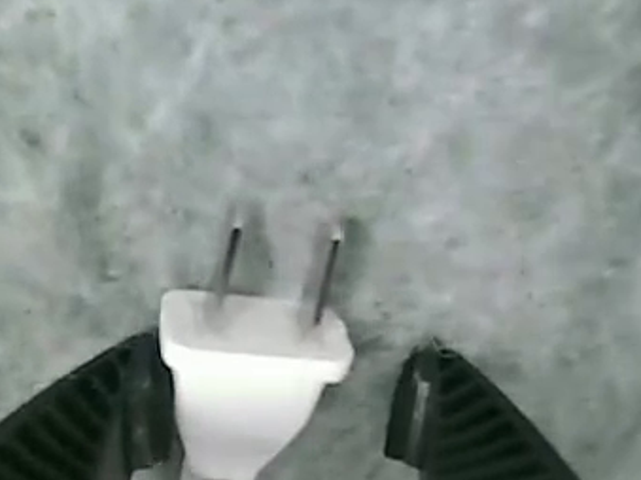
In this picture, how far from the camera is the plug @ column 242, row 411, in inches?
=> ~4.4 in
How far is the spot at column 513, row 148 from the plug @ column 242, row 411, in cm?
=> ~4.8 cm
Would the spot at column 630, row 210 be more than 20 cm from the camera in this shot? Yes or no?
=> no
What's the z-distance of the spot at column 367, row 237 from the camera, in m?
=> ~0.112 m
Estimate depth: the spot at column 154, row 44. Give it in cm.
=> ~9.9 cm
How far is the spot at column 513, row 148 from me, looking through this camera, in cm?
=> ~10.7 cm
